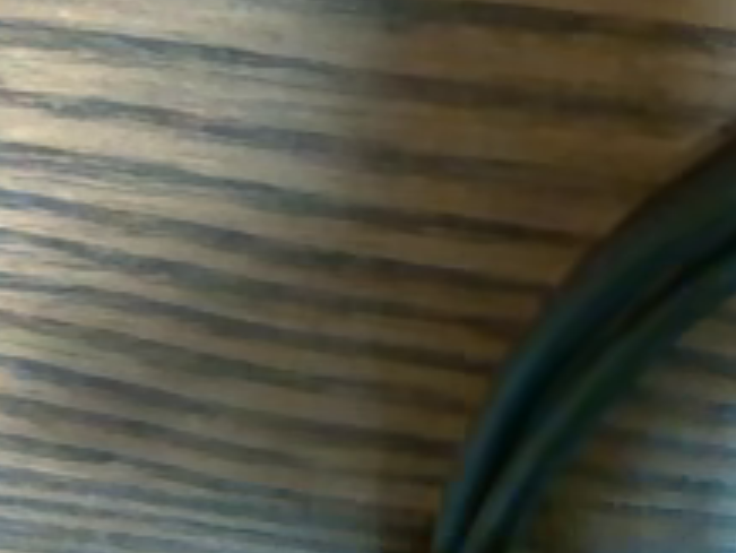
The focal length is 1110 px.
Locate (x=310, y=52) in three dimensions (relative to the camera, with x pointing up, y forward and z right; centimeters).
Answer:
(1.7, 8.2, -0.4)

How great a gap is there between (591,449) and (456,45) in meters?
0.03

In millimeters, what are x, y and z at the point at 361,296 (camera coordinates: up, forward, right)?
(-2, 89, 0)

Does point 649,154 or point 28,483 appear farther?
point 28,483

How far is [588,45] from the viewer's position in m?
0.08

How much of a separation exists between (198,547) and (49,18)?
4.8 cm

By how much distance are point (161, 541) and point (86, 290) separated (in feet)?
0.08

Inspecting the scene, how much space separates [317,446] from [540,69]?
3.7 centimetres

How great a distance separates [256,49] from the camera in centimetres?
8.3

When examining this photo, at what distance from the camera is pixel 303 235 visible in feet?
0.29

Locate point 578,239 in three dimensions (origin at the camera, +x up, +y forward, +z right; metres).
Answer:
(0.003, 0.083, 0.016)

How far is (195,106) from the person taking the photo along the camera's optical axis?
0.09 metres

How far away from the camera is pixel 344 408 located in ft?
0.30

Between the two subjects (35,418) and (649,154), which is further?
(35,418)

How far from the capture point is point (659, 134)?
7.8 cm

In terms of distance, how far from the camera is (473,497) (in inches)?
3.57

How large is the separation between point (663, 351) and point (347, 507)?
3.1 cm

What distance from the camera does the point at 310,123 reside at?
8.4cm

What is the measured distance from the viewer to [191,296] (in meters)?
0.09
